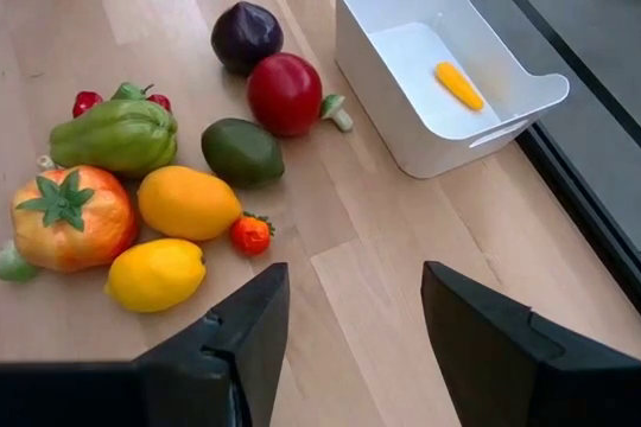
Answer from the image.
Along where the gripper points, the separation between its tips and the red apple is 24.6 centimeters.
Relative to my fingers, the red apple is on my left.
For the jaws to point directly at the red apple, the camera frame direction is up.
